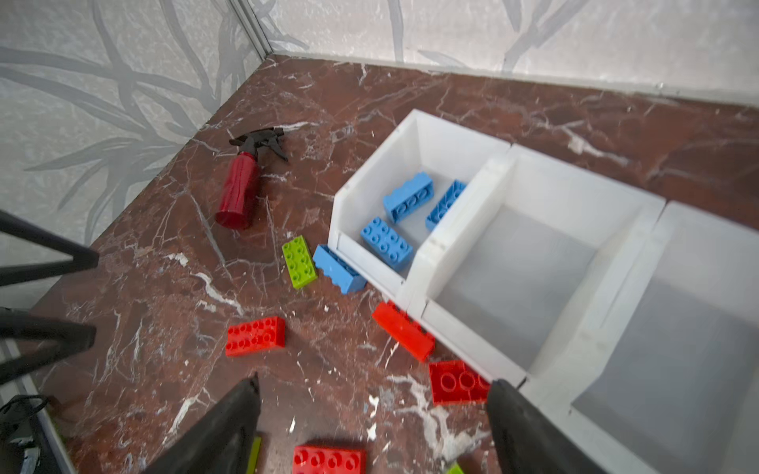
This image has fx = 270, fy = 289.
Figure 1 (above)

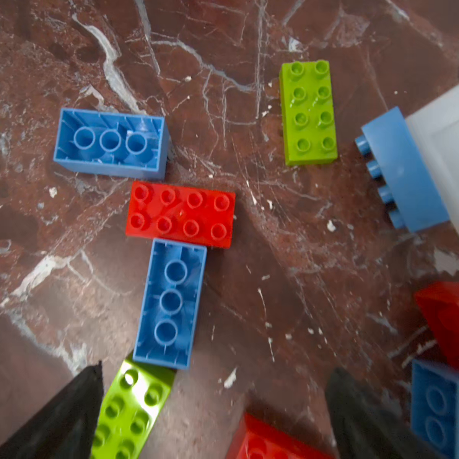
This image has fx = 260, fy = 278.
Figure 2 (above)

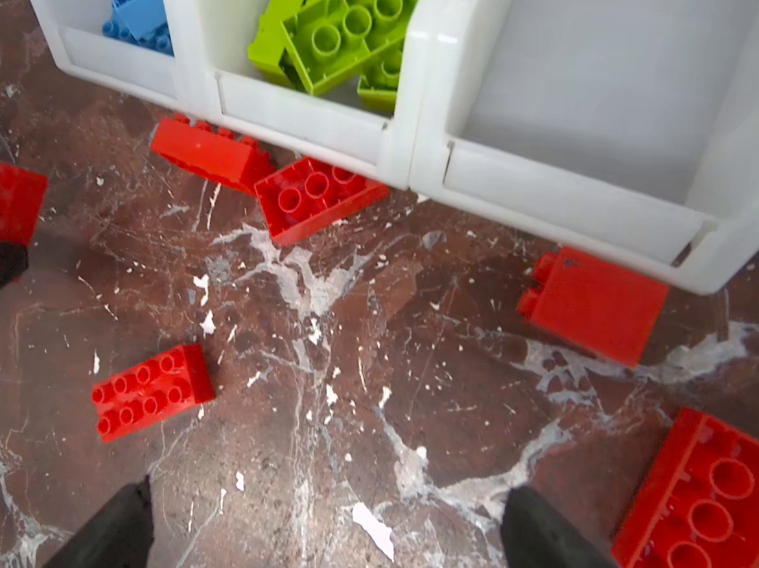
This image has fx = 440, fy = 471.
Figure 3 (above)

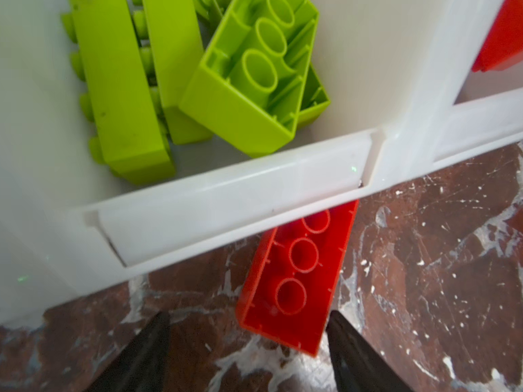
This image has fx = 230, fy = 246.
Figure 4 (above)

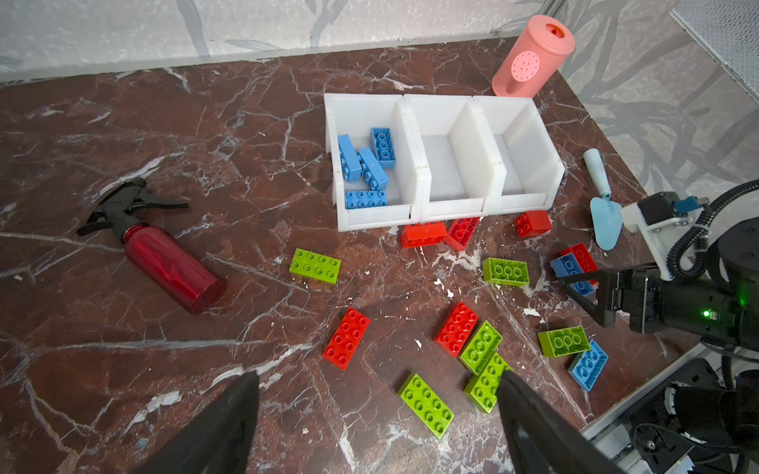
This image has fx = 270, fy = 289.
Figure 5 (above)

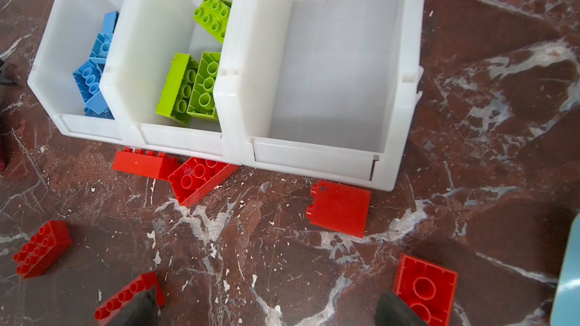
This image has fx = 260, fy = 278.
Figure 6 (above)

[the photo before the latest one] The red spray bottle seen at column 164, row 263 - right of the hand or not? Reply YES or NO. NO
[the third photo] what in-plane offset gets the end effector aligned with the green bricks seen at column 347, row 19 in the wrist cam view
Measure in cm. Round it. To point right at the green bricks seen at column 347, row 19, I need to shift 2 centimetres to the right and 9 centimetres up.
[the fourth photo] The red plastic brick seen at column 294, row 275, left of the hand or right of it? Relative to the end effector, the red plastic brick seen at column 294, row 275 falls on the right.
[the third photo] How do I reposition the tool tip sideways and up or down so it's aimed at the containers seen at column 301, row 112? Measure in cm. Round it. The planar move that aligns the end effector with the containers seen at column 301, row 112 is 1 centimetre to the left and 5 centimetres up.
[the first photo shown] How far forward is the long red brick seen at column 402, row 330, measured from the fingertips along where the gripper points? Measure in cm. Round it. The approach depth from the fingertips to the long red brick seen at column 402, row 330 is about 13 centimetres.
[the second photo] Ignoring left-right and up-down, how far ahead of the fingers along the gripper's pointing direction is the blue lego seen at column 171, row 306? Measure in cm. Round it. Depth-wise, along the approach, the blue lego seen at column 171, row 306 lies in front of the fingers by 6 centimetres.
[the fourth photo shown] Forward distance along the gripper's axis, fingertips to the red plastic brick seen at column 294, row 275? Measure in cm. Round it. The red plastic brick seen at column 294, row 275 lies ahead of the gripper tips, along the gripper axis, by 1 centimetre.
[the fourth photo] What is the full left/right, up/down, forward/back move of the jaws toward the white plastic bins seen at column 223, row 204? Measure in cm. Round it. To bring the fingertips to the white plastic bins seen at column 223, row 204, the gripper must move 1 centimetre to the left, 5 centimetres up and 0 centimetres forward.
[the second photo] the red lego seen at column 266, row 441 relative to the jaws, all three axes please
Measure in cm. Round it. The end effector reaches the red lego seen at column 266, row 441 with its fingertips after moving 3 centimetres to the right, 8 centimetres down and 2 centimetres forward.
